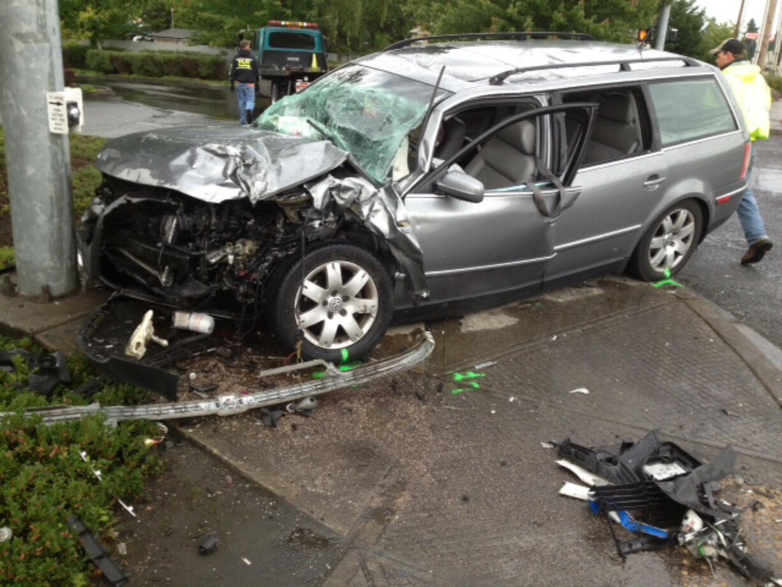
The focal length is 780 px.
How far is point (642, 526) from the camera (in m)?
3.377
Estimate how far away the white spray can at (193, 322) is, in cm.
438.3
